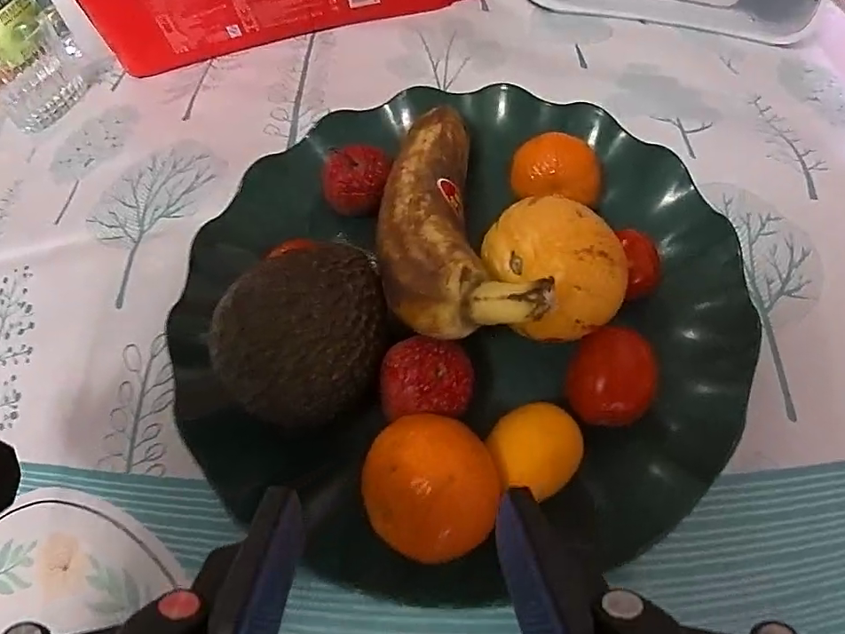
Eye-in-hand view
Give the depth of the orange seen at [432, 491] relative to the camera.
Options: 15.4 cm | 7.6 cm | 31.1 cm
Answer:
15.4 cm
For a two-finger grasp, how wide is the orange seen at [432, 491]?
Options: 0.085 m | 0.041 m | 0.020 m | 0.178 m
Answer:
0.041 m
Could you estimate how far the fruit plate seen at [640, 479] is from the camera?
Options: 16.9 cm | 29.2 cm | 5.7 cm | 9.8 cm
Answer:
16.9 cm
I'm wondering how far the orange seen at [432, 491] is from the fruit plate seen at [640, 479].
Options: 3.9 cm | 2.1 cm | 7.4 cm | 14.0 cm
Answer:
7.4 cm
